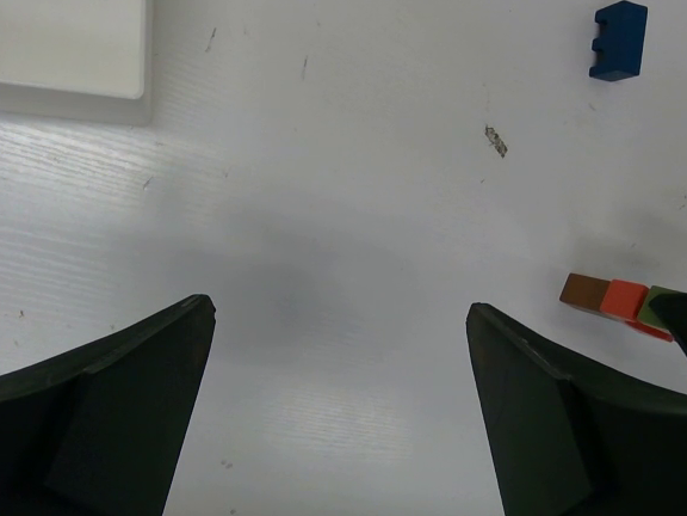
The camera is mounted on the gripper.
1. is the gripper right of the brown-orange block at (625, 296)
no
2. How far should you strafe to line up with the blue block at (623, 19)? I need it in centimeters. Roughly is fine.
right 23 cm
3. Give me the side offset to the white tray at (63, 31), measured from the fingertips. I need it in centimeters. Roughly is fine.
left 17 cm
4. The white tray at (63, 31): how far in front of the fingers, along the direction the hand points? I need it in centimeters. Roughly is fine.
19 cm
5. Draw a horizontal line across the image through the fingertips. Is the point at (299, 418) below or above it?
below
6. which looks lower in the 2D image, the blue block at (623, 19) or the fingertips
the fingertips
